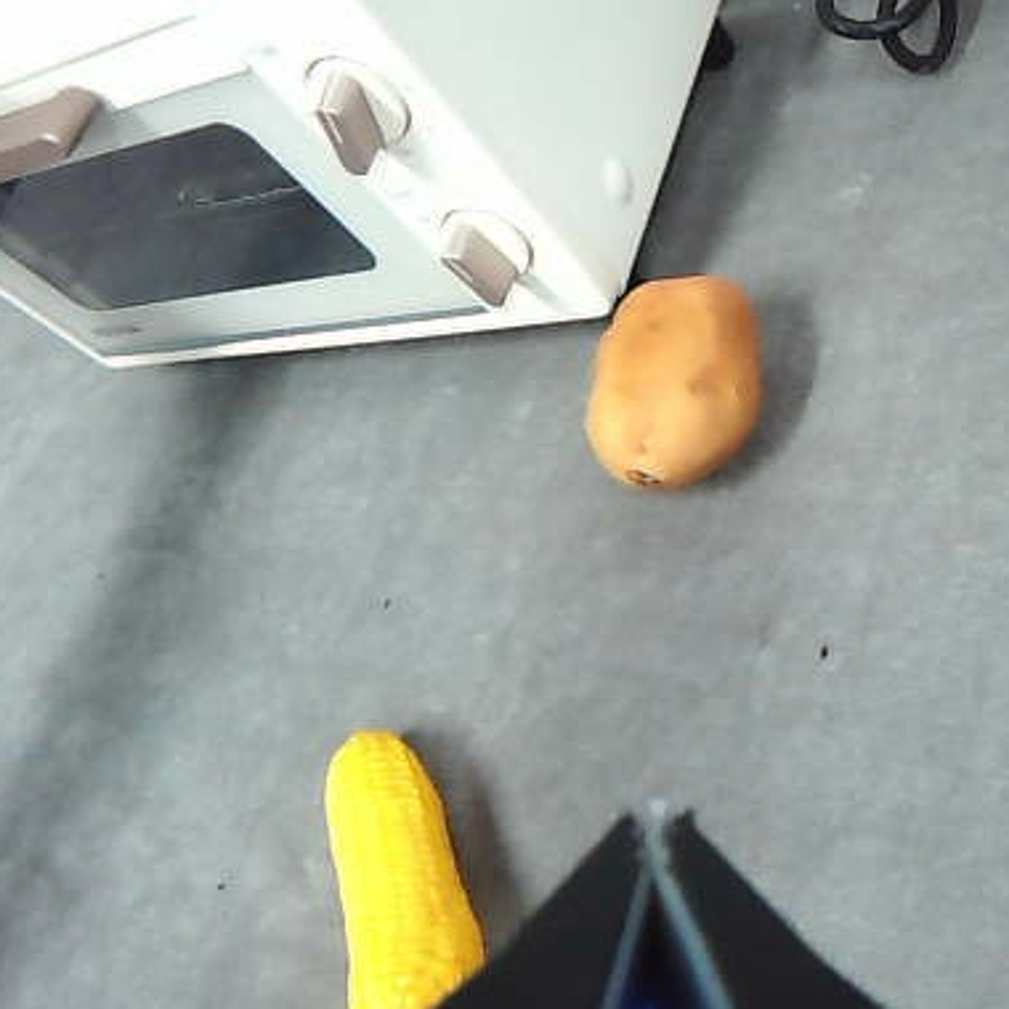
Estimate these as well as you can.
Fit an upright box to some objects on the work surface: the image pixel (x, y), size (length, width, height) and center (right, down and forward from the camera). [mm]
- orange potato: [675, 394]; [78, 53, 56]; [72, -38, 452] mm

